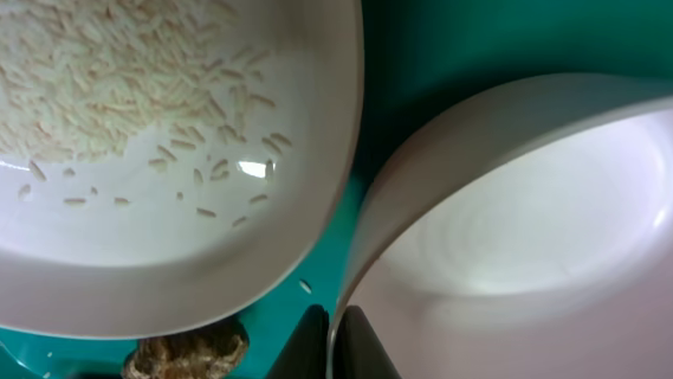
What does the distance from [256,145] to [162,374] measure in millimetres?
94

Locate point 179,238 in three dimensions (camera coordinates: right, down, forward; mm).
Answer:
(-54, 17, 131)

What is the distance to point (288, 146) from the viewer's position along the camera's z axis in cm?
10.7

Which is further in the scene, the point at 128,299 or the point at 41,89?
the point at 128,299

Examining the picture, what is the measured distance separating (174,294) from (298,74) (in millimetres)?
90

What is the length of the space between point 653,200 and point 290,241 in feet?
0.359

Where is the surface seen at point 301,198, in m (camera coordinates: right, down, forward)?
(-0.010, 0.002, 0.110)

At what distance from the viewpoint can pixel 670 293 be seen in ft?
0.393

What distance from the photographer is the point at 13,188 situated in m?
0.121

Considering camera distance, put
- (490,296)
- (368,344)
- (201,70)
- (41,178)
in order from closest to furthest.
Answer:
(368,344)
(201,70)
(41,178)
(490,296)

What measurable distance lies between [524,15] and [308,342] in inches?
3.50

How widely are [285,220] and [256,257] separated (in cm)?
1.7

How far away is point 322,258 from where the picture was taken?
140 millimetres

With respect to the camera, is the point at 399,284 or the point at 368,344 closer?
the point at 368,344

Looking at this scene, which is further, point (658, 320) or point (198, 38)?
point (658, 320)

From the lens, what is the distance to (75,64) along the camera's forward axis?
0.298ft

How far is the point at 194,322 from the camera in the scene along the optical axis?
126 millimetres

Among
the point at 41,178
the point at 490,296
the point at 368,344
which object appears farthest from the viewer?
the point at 490,296

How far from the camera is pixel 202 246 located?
0.435ft

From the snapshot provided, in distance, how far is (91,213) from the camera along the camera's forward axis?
12.6 centimetres

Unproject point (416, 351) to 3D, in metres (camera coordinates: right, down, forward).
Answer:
(0.030, 0.060, 0.143)

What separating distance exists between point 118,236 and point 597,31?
155 millimetres

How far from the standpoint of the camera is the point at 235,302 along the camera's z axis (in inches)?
4.77
